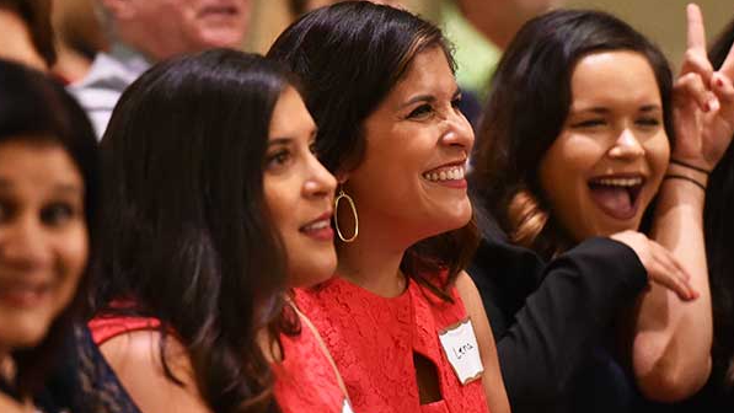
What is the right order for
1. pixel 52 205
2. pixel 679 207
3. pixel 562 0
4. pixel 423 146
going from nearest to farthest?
pixel 52 205 < pixel 423 146 < pixel 679 207 < pixel 562 0

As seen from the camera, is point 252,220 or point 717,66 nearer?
point 252,220

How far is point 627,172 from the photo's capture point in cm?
595

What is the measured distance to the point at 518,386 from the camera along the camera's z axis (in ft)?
17.2

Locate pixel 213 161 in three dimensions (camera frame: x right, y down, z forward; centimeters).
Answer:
(-17, -5, 396)

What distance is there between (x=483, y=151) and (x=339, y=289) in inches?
49.2

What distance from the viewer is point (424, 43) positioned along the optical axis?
492 centimetres

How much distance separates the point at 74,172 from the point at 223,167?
2.85 ft

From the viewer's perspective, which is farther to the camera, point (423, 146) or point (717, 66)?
point (717, 66)

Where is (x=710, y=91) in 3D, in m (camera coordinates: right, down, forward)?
(0.58, -0.19, 6.10)

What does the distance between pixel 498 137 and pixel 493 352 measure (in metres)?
0.85

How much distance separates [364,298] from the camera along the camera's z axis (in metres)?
4.88

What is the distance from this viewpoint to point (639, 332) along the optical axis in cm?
574

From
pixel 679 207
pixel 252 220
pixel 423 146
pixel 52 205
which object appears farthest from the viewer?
pixel 679 207

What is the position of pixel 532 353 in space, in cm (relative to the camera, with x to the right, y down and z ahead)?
(24, 22, 532)

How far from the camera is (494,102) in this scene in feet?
19.9

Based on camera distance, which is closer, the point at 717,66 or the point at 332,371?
the point at 332,371

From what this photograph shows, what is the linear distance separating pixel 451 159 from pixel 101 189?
1.80 m

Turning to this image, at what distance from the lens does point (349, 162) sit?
4.89 meters

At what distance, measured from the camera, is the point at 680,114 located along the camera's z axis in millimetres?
6121

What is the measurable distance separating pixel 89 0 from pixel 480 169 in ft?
11.5

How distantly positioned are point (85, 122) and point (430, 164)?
1765 millimetres

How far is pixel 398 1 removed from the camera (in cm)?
1044
